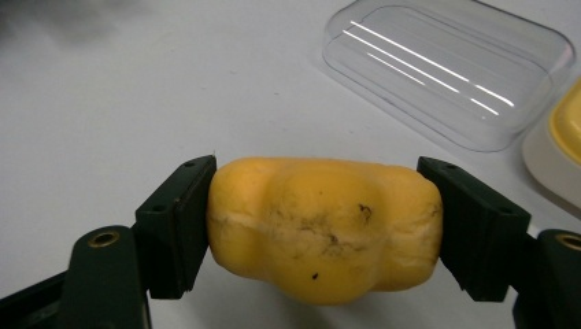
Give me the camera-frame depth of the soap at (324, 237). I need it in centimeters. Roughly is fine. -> 6
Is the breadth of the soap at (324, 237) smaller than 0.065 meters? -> Yes.
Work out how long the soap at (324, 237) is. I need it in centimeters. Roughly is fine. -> 6
